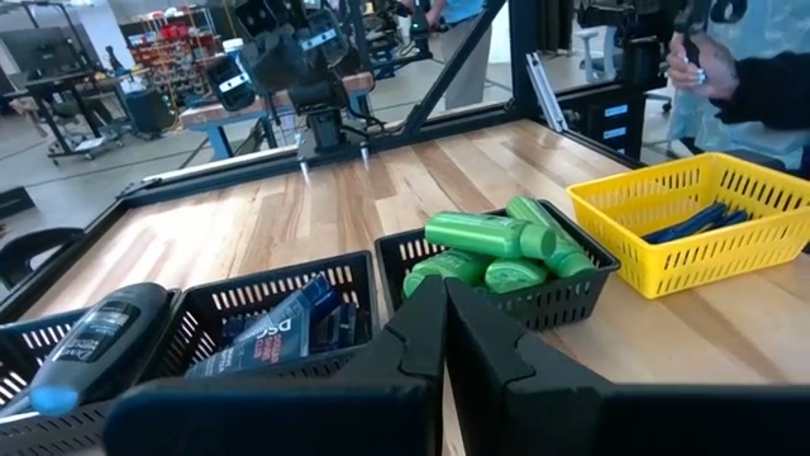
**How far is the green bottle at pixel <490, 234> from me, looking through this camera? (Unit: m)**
0.291 m

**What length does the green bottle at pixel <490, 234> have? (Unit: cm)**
9.9 cm

